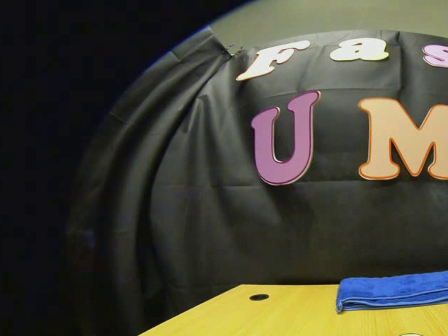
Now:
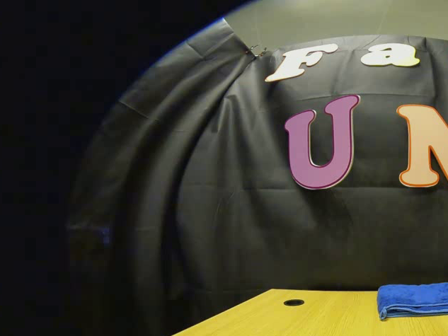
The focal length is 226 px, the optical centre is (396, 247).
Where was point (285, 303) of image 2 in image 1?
[251, 297]
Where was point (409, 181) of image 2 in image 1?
[368, 174]
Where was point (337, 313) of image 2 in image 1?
[297, 307]
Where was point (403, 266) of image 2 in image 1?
[365, 259]
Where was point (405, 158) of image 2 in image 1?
[365, 151]
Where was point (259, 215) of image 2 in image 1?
[226, 212]
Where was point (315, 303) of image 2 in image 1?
[278, 297]
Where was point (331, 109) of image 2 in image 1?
[293, 105]
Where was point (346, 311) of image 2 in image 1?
[306, 305]
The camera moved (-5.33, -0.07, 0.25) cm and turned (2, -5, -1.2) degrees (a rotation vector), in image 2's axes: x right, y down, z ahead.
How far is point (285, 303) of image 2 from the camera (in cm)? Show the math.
In image 1: (251, 297)
Lens distortion: too large to triangulate
Estimated depth ≈ 51.1 cm
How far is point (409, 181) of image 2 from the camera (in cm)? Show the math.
In image 1: (368, 174)
Lens distortion: too large to triangulate
Estimated depth ≈ 61.2 cm
